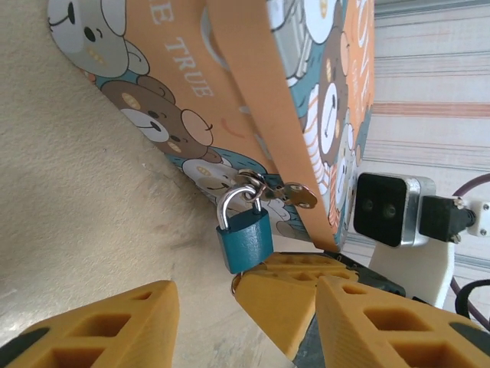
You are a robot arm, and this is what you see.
| the padlock depth (from camera) (centimeters) | 13 |
